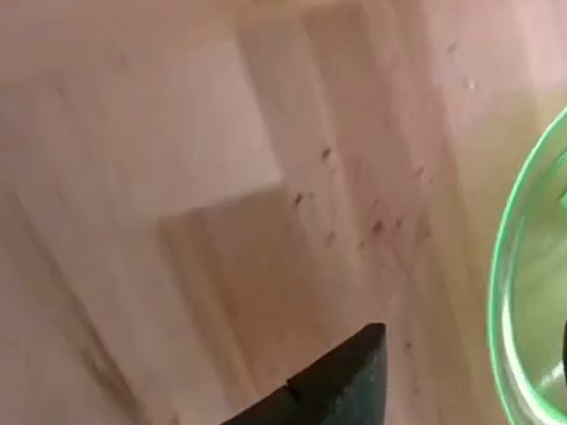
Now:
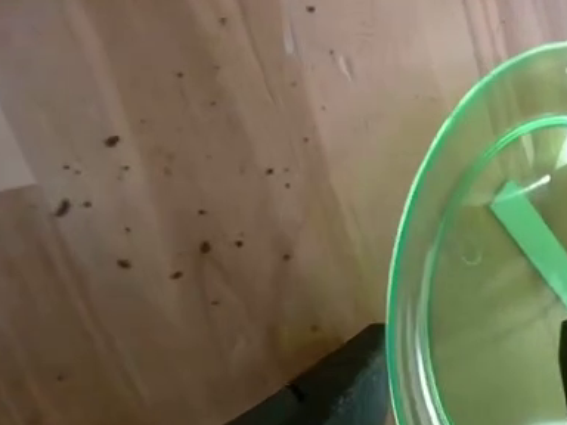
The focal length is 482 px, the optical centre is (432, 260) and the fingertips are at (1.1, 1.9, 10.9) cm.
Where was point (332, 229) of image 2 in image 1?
[456, 214]
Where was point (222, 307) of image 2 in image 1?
[386, 268]
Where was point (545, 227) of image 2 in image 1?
out of view
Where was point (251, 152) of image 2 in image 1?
[408, 158]
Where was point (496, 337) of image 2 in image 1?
[558, 302]
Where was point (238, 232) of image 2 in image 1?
[398, 216]
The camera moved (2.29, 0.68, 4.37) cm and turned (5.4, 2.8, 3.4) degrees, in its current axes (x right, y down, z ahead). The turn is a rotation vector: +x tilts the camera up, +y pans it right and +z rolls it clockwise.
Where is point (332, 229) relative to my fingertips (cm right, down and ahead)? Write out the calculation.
In image 1: (456, 214)
Lens distortion: small
Without the rotation = (456, 214) rotated by (-5.4, -2.8, -3.4) degrees = (431, 259)
Parallax in x = 431 - 332 = 99 px
Pixels from centre = 431 - 432 = -1 px
Depth = (focal length * move right - pixels from centre * move ahead) / parallax = (482 * 2.29 - (-1) * 4.37) / 99 = (1103.78 - (-4.37)) / 99 = 1108.15 / 99 = 11.2 cm
Right of the camera = (x - centre x) * depth / focal length = (332 - 432) * 11.2 / 482 = -2.3 cm
Down from the camera = (y - centre y) * depth / focal length = (229 - 260) * 11.2 / 482 = -0.7 cm
From the fingertips = (right, down, depth) - fingertips = (-2.3, -0.7, 11.2) - (1.1, 1.9, 10.9) = (-3.4, -2.6, 0.3) cm
Would the fingertips close on that exact spot? no
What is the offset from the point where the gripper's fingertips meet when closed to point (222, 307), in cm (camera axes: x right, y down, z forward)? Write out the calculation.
In image 1: (386, 268)
Lens distortion: small
Without the rotation = (386, 268) rotated by (-5.4, -2.8, -3.4) degrees = (364, 317)
Parallax in x = 364 - 222 = 142 px
Pixels from centre = 364 - 432 = -68 px
Depth = (focal length * move right - pixels from centre * move ahead) / parallax = (482 * 2.29 - (-68) * 4.37) / 142 = (1103.78 - (-297.16)) / 142 = 1400.94 / 142 = 9.9 cm
Right of the camera = (x - centre x) * depth / focal length = (222 - 432) * 9.9 / 482 = -4.3 cm
Down from the camera = (y - centre y) * depth / focal length = (307 - 260) * 9.9 / 482 = 1.0 cm
From the fingertips = (right, down, depth) - fingertips = (-4.3, 1.0, 9.9) - (1.1, 1.9, 10.9) = (-5.4, -0.9, -1.0) cm
Would the fingertips close on that exact spot? no
